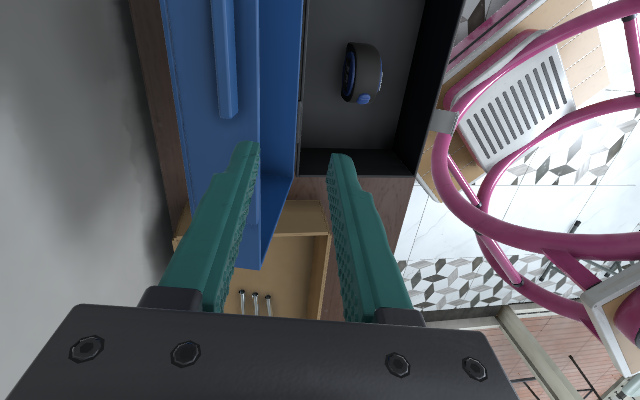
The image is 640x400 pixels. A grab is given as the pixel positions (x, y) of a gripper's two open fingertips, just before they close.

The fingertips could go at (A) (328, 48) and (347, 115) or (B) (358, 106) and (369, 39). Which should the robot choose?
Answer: B

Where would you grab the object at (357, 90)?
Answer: [[351, 38], [369, 107]]

